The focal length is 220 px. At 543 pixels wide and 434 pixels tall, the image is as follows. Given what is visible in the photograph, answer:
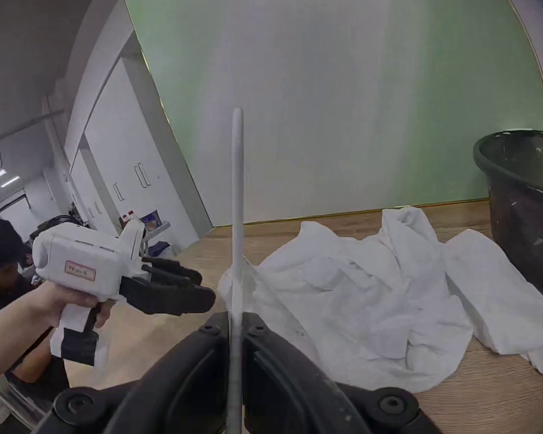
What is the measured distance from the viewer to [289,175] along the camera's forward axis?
0.58 metres

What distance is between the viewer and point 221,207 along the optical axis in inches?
30.01

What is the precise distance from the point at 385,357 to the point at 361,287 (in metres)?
0.11

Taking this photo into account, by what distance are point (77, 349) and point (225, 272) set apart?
0.34 metres

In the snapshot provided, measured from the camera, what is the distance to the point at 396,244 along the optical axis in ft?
0.94

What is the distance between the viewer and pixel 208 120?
61.6 cm

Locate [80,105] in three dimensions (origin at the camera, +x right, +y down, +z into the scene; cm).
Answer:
(-280.9, -175.7, 210.7)

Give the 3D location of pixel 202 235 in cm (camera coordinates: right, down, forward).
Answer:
(-65.9, 17.7, 198.7)

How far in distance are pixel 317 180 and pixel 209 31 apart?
541 mm

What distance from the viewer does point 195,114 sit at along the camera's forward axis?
0.63 meters

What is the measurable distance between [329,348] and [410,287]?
123 millimetres

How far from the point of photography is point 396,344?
186 mm

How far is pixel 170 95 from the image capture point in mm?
631

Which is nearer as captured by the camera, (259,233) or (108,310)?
(108,310)

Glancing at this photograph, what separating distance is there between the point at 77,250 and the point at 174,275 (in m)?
0.13

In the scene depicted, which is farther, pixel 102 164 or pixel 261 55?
pixel 102 164

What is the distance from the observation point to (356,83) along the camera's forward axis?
1.313 feet

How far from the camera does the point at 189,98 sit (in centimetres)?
60.5

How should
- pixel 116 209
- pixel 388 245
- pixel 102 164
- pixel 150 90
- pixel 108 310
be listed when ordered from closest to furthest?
pixel 108 310
pixel 388 245
pixel 150 90
pixel 102 164
pixel 116 209

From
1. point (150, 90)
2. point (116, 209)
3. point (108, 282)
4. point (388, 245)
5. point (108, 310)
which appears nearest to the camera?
point (108, 282)

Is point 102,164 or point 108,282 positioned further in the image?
point 102,164

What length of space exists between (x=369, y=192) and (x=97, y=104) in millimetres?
3023

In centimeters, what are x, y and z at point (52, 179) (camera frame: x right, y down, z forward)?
(-578.9, -107.0, 368.8)
